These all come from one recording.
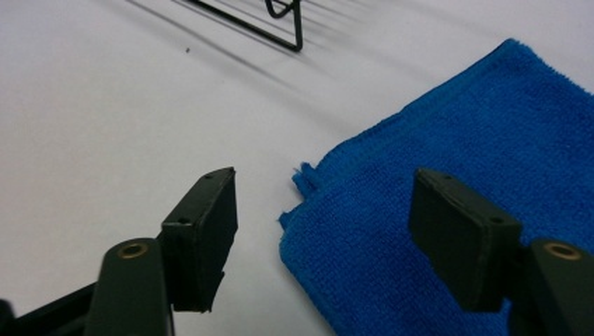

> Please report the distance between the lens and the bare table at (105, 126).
18 centimetres.
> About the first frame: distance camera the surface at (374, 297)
11 centimetres.
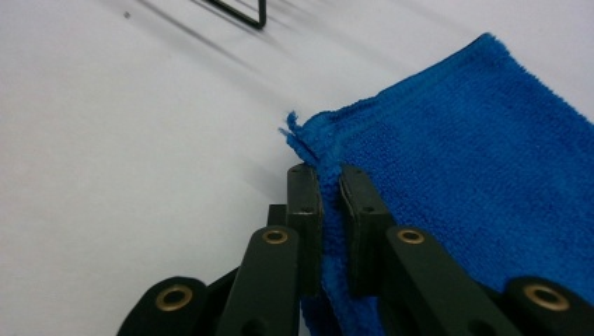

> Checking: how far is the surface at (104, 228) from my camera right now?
12 centimetres.
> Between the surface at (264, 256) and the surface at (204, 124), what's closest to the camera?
The surface at (264, 256).
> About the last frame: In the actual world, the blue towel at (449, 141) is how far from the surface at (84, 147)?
15 centimetres.
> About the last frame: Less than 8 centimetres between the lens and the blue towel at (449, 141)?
No.
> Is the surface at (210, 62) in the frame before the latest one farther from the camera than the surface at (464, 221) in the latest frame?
Yes.
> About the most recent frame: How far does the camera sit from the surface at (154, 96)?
15 centimetres.
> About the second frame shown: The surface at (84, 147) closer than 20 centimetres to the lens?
Yes.
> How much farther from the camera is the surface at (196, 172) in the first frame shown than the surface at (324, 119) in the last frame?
4 centimetres.
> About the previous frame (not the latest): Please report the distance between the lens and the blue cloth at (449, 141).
14 centimetres.
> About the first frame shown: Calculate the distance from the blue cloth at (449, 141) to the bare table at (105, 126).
19 centimetres.
